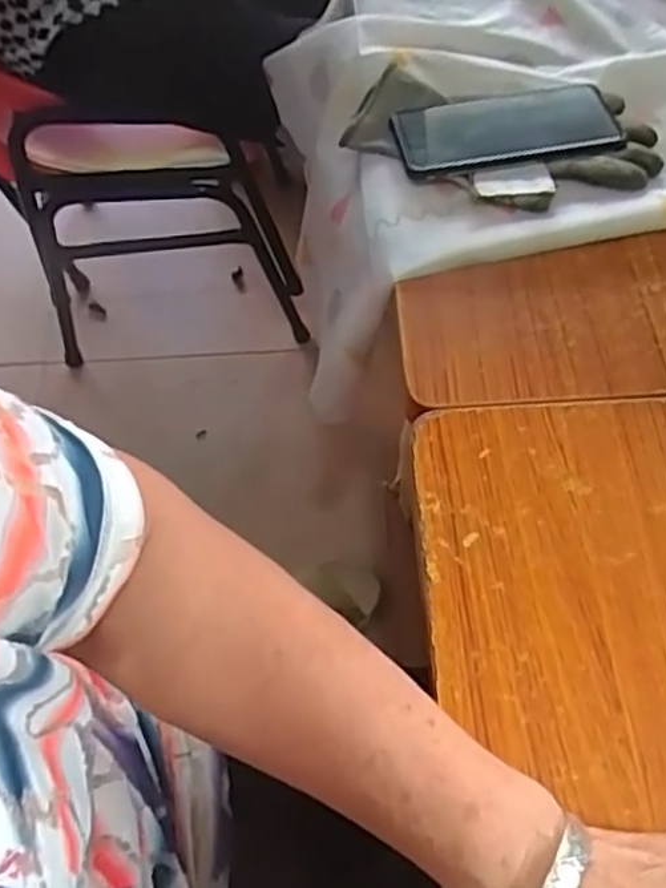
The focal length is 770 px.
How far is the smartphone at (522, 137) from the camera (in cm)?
55.8
